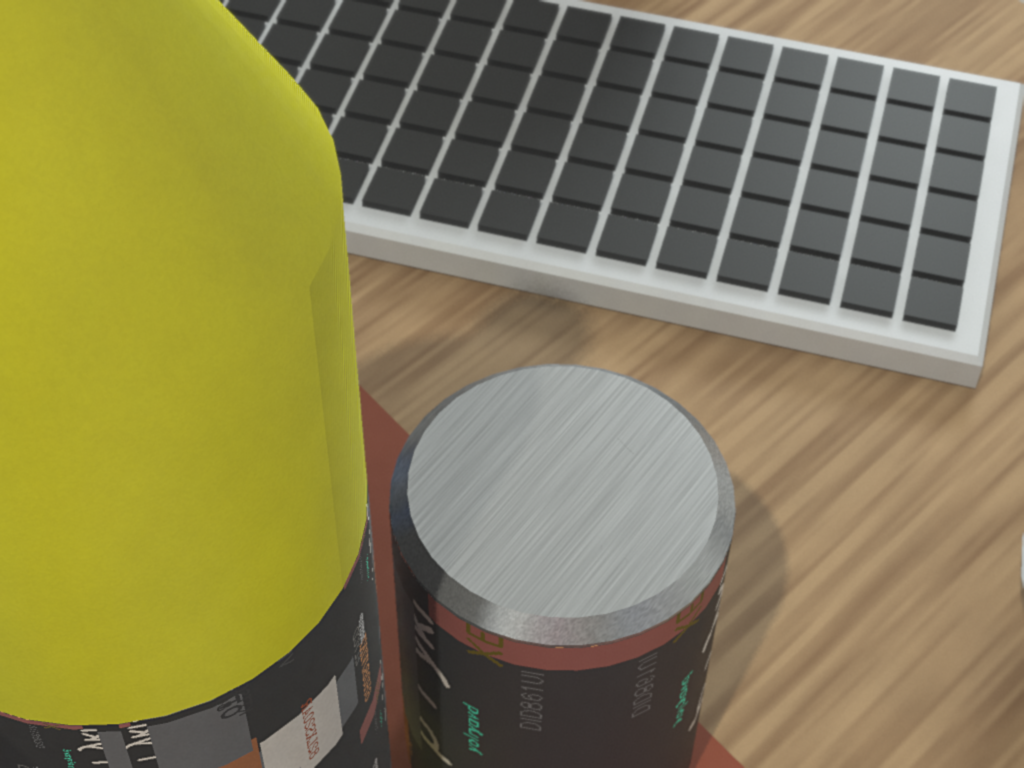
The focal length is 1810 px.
Compare the can located at (557, 572) with the keyboard located at (666, 168): which one is closer to the camera?

The can

Estimate how far from the lens point (687, 55) is. In cm, please.

61.6 centimeters

what is distance of point (423, 355) to the camera
In cm, please.

55.2 centimeters

Point (900, 273) — depth? In cm, please.

55.7 centimeters

Where along the depth axis is point (706, 715), counting from the camera? In cm, please.

47.5 centimeters

